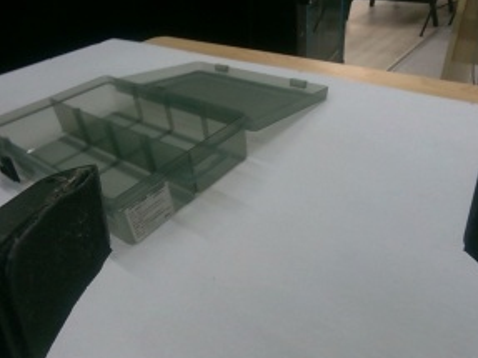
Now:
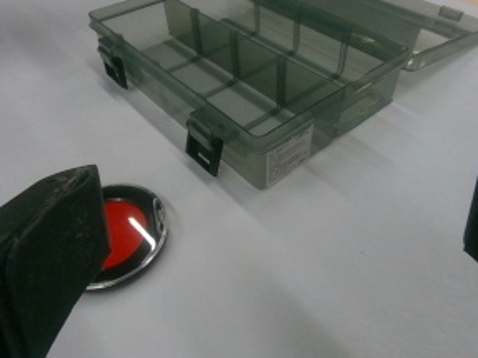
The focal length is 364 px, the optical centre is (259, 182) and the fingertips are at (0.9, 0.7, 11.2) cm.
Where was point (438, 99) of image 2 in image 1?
[285, 148]
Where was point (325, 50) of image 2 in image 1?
[193, 125]
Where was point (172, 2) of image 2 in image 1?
[59, 106]
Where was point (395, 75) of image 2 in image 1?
[241, 135]
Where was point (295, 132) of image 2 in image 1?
[149, 191]
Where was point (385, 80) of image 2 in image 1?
[231, 140]
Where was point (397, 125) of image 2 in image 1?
[251, 175]
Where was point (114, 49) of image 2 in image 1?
[2, 150]
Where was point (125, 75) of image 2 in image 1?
[17, 171]
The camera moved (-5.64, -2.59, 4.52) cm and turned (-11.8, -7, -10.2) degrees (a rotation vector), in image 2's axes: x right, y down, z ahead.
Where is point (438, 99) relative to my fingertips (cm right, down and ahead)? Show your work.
In image 1: (285, 148)
Lens distortion: small
With the camera's turn undone = (285, 148) rotated by (11.8, 7, 10.2) degrees = (345, 78)
Shift in x = 345 − 438 = -93 px
Pixels from centre = 345 − 259 = 86 px
Depth = (focal length × move right − pixels from centre × move ahead) ÷ shift = (364 × (-5.64) − 86 × 4.52) ÷ (-93) = (-2052.96 − 388.72) ÷ (-93) = -2441.68 ÷ (-93) = 26.3 cm
Right of the camera ≈ 13.1 cm
Down from the camera ≈ -6.1 cm
Offset = (right, down, depth) − fingertips = (13.1, -6.1, 26.3) − (0.9, 0.7, 11.2) = (12.2, -6.8, 15.1) cm
Between the fingers? no
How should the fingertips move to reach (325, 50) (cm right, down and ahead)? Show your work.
In image 1: (193, 125)
Lens distortion: small
With the camera's turn undone = (193, 125) rotated by (11.8, 7, 10.2) degrees = (254, 39)
Shift in x = 254 − 325 = -71 px
Pixels from centre = 254 − 259 = -5 px
Depth = (focal length × move right − pixels from centre × move ahead) ÷ shift = (364 × (-5.64) − (-5) × 4.52) ÷ (-71) = (-2052.96 − (-22.6)) ÷ (-71) = -2030.36 ÷ (-71) = 28.6 cm
Right of the camera ≈ 5.3 cm
Down from the camera ≈ -10.5 cm
Offset = (right, down, depth) − fingertips = (5.3, -10.5, 28.6) − (0.9, 0.7, 11.2) = (4.4, -11.2, 17.4) cm
Between the fingers? no
